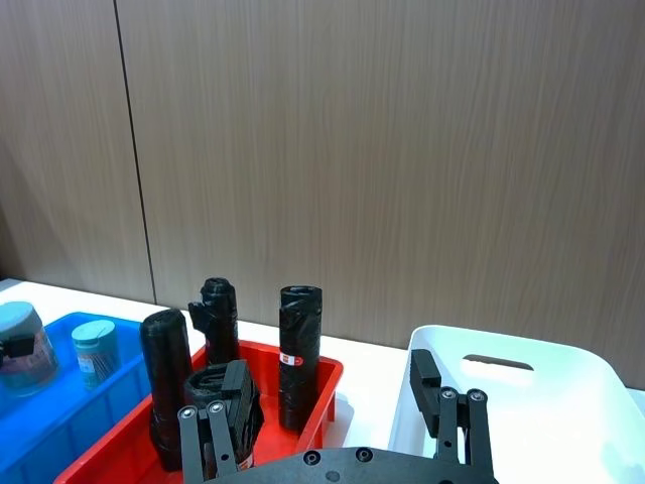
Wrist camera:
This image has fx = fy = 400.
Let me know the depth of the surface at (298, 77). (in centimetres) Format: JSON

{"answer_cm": 54.4}

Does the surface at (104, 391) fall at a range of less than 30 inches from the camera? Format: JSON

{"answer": true}

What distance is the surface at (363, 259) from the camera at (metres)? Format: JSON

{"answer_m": 0.597}

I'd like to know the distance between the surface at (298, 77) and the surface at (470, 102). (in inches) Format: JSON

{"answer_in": 9.0}

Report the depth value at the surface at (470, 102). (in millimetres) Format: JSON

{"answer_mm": 491}

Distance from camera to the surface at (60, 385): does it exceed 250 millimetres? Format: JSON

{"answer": true}

